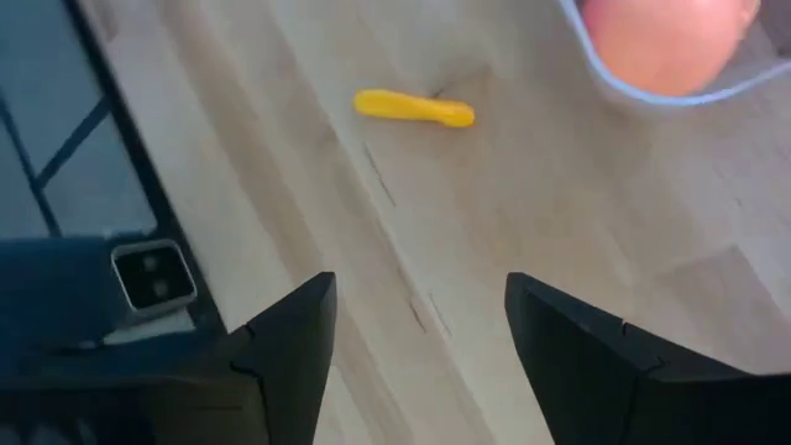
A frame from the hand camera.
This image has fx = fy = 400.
My fingers vs the orange ball located at column 665, row 41: how far apart, left to right?
A. right: 7 centimeters B. left: 7 centimeters
A
For the gripper to line up with the orange ball located at column 665, row 41, what vertical move in the gripper's own frame is needed?
A. up: 6 centimeters B. down: 6 centimeters
A
